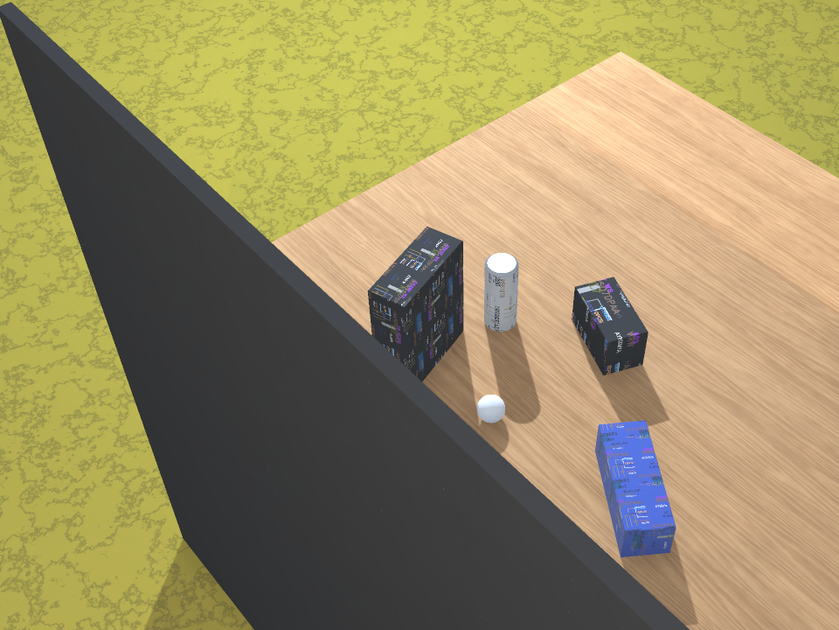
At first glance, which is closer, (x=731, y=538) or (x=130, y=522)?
(x=731, y=538)

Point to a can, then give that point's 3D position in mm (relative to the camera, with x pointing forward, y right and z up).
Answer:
[501,291], at (1748, 128, 36)

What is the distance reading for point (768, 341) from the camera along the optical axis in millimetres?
1787

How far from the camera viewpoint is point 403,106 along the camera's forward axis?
3338 mm

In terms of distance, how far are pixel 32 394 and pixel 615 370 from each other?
59.02 inches

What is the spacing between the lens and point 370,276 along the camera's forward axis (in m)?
1.919

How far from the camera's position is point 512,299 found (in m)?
1.770

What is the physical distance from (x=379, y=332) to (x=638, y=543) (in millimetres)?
480

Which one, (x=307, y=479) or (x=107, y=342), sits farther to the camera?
(x=107, y=342)

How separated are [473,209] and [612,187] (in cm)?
26.2

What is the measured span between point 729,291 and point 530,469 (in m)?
0.498

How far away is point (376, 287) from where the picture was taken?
1.617m

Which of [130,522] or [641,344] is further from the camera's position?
[130,522]

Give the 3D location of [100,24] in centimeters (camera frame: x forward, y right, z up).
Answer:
(369.9, -105.3, 95.8)

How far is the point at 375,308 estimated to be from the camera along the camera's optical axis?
1.631 meters

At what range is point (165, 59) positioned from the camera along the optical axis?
355.0 cm

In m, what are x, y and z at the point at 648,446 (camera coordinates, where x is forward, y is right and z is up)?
(1.576, 0.323, -0.185)

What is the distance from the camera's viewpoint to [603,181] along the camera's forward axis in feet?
6.782
